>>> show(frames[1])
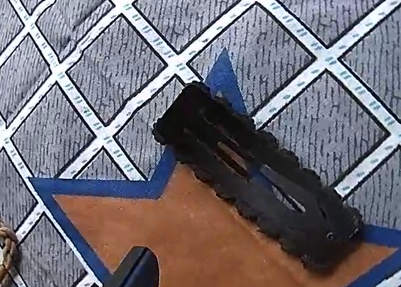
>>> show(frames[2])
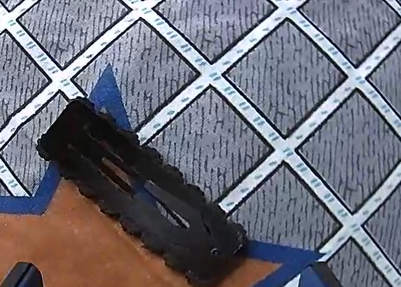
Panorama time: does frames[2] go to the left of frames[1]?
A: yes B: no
B
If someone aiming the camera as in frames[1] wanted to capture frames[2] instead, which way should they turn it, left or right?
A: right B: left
A
